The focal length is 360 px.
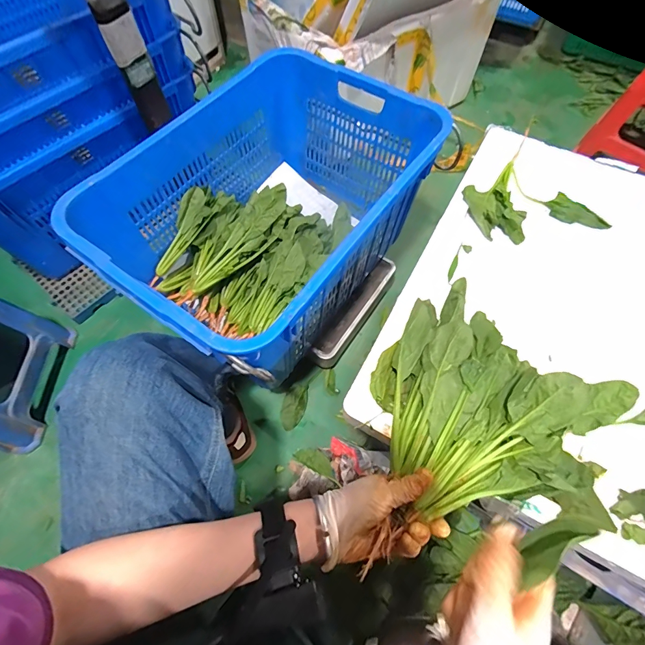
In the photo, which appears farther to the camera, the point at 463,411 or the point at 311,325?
the point at 311,325

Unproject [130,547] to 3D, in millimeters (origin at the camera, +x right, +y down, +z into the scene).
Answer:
(-163, 191, 309)

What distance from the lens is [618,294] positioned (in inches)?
21.88

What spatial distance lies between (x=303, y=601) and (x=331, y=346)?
50.4 centimetres

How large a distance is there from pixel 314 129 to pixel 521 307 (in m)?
0.628

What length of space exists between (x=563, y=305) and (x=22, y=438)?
103.3 centimetres

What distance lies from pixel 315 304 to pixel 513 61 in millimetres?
1459

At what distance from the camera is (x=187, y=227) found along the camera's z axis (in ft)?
2.419

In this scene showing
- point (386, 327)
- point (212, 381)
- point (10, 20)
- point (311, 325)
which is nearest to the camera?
point (386, 327)

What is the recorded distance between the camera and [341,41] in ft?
2.824

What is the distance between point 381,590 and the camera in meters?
0.608

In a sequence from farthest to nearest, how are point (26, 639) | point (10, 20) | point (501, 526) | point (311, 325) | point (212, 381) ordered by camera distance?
point (10, 20)
point (311, 325)
point (212, 381)
point (501, 526)
point (26, 639)

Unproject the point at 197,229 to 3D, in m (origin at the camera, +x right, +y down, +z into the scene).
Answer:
(-0.251, -0.188, 0.735)

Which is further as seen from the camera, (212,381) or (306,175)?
(306,175)

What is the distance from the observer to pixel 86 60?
0.677 metres

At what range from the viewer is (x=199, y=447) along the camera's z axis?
1.260ft

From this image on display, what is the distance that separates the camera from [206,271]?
0.725m

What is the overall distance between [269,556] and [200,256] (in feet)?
1.939

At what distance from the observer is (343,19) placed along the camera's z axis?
833 millimetres

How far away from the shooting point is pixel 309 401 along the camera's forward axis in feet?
2.649

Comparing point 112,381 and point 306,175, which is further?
point 306,175

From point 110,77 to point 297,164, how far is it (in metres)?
0.431

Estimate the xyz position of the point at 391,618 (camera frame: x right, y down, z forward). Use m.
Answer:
(0.111, 0.475, 0.583)
